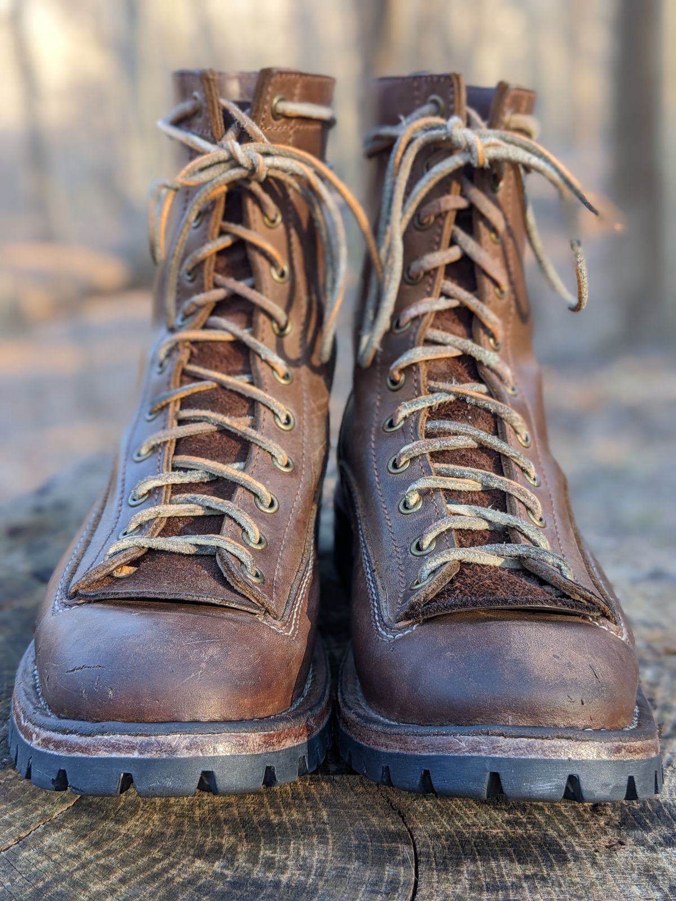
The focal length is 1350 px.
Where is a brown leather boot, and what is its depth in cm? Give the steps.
Location: (210, 480)
Opposite edges: (151, 794), (280, 75)
Apparent size = sqrt((280 - 151)^2 + (794 - 75)^2) = 730 px
Physical size ≈ 28.8 cm
Distance = focal length * physical size / apparent size = 1350 * 28.8 / 730 = 53.3 cm
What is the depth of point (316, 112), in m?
0.587
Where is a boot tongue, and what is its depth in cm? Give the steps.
Location: (230, 310)
Opposite edges: (179, 598), (262, 72)
Apparent size = sqrt((262 - 179)^2 + (598 - 72)^2) = 533 px
Physical size ≈ 22.6 cm
Distance = focal length * physical size / apparent size = 1350 * 22.6 / 533 = 57.2 cm
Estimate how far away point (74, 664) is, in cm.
47.5
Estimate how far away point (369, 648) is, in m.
0.504
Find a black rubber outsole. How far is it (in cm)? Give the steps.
Location: (166, 768)
Opposite edges: (20, 771), (318, 766)
Apparent size = sqrt((318 - 20)^2 + (771 - 766)^2) = 298 px
Physical size ≈ 10.1 cm
Distance = focal length * physical size / apparent size = 1350 * 10.1 / 298 = 45.8 cm
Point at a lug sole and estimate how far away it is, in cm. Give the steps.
Location: (499, 755)
Opposite edges: (337, 736), (662, 771)
Apparent size = sqrt((662 - 337)^2 + (771 - 736)^2) = 327 px
Physical size ≈ 11.2 cm
Distance = focal length * physical size / apparent size = 1350 * 11.2 / 327 = 46.2 cm
